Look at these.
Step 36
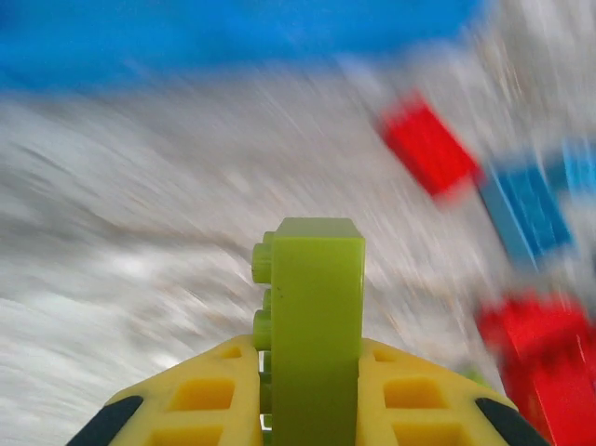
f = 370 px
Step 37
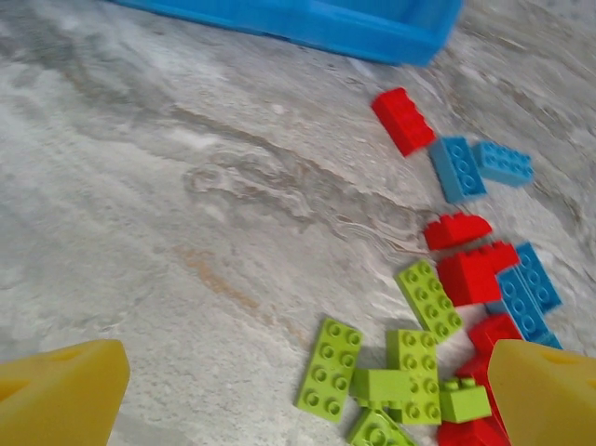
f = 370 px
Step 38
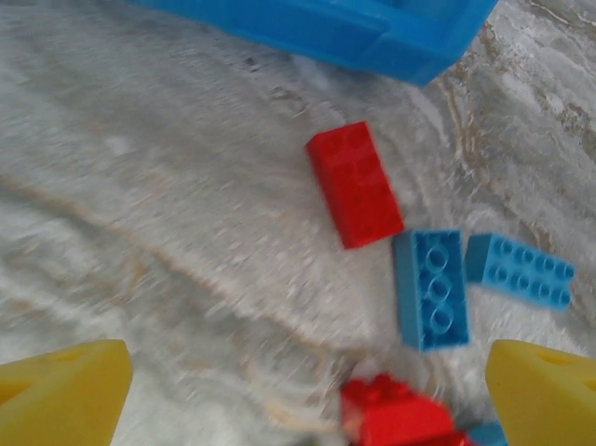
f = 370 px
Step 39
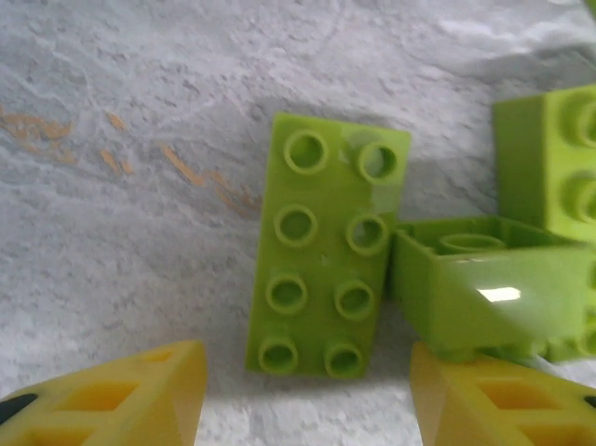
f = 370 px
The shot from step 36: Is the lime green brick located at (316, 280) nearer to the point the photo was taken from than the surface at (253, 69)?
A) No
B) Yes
B
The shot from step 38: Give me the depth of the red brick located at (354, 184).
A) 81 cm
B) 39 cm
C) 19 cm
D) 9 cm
C
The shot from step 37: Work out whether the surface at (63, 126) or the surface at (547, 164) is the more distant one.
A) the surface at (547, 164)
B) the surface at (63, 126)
A
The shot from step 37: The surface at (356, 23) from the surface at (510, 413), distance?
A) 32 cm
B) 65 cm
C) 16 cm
A
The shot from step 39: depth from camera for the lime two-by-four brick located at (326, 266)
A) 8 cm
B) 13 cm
A
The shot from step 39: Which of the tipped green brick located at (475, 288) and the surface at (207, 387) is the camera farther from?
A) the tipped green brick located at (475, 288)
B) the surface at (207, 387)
B
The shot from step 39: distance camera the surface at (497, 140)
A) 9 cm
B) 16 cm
A
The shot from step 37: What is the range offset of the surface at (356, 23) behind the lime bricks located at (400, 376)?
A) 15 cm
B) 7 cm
B
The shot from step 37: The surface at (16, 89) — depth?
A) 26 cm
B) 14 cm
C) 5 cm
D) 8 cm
A
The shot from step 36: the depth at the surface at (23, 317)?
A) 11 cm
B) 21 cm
B
